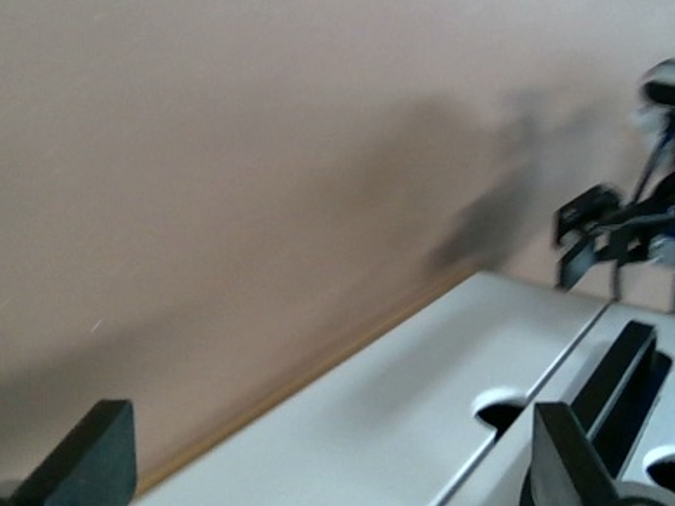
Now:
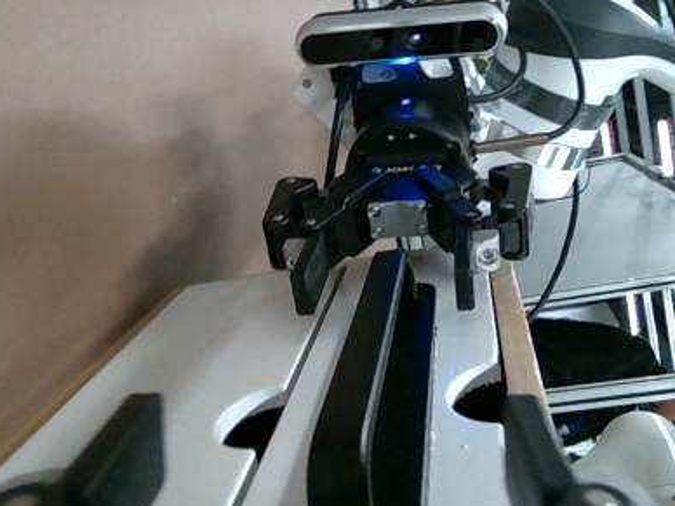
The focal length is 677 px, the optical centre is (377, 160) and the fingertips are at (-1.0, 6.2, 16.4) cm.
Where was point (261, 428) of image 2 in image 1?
[504, 418]
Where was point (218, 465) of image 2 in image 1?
[467, 433]
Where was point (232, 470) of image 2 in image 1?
[475, 441]
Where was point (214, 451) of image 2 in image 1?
[465, 421]
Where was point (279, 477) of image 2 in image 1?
[504, 462]
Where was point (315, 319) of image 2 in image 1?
[569, 343]
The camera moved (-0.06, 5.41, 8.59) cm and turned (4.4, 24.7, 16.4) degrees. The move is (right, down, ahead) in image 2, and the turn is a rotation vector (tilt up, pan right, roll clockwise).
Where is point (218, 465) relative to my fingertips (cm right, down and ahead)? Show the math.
Match in image 1: (467, 433)
Lens distortion: small, but the parallax is too slight for a reliable depth
Estimated depth ≈ 22.0 cm
Right of the camera = (x − centre x) × depth ÷ focal length = (218 − 377) × 22.0 ÷ 677 = -5.2 cm
Down from the camera = (y − centre y) × depth ÷ focal length = (465 − 160) × 22.0 ÷ 677 = 9.9 cm
From the fingertips = (right, down, depth) − fingertips = (-5.2, 9.9, 22.0) − (-1.0, 6.2, 16.4) = (-4.2, 3.7, 5.6) cm
Between the fingers? no
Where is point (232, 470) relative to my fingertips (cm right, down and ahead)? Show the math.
Match in image 1: (475, 441)
Lens distortion: small, but the parallax is too slight for a reliable depth
Estimated depth ≈ 21.6 cm
Right of the camera = (x − centre x) × depth ÷ focal length = (232 − 377) × 21.6 ÷ 677 = -4.6 cm
Down from the camera = (y − centre y) × depth ÷ focal length = (470 − 160) × 21.6 ÷ 677 = 9.9 cm
From the fingertips = (right, down, depth) − fingertips = (-4.6, 9.9, 21.6) − (-1.0, 6.2, 16.4) = (-3.6, 3.7, 5.2) cm
Between the fingers? no
